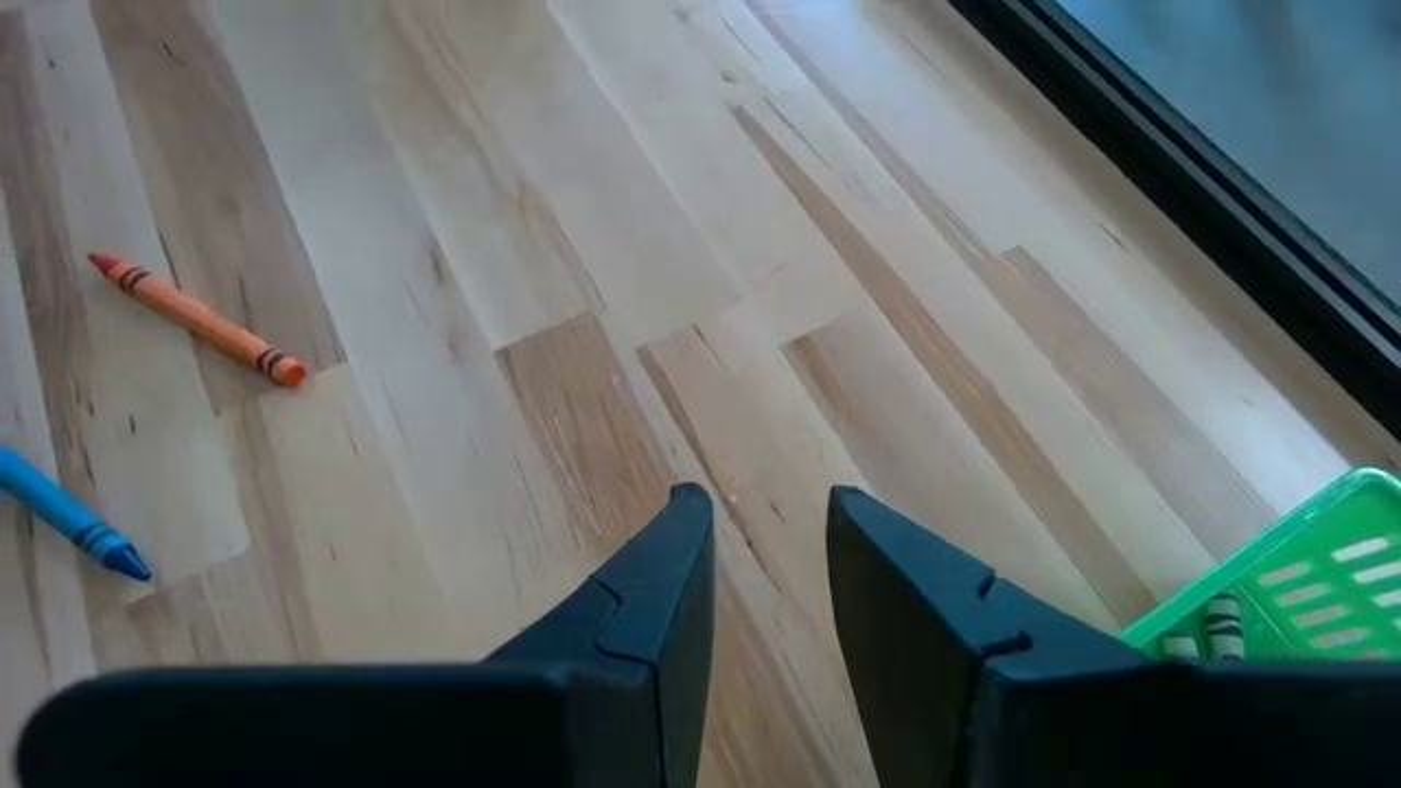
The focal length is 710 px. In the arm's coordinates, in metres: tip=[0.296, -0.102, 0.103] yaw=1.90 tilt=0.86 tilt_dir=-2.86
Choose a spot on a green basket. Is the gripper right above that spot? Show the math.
Green basket: at (1310, 578)
Where the gripper would land: (727, 643)
Error right in the image ~ 0.173 m
Error up in the image ~ 0.018 m
Image right, in the arm's axes = (cos(yaw), sin(yaw)) = (cos(1.90), sin(1.90)) = (-0.323, 0.946)
Image up, in the arm's axes = (-sin(yaw), cos(yaw)) = (-0.946, -0.323)
Move = error right * image right + error up * image up = 0.173 * (-0.323, 0.946) + 0.018 * (-0.946, -0.323) = (-0.073, 0.158) m
Target = tip + move = (0.296, -0.102) + (-0.073, 0.158) = (0.223, 0.056) m
Distance to move = sqrt((-0.073)**2 + 0.158**2) = 0.174 m
Lined up (within 0.02 m)? 0.174 >= 0.02, so no
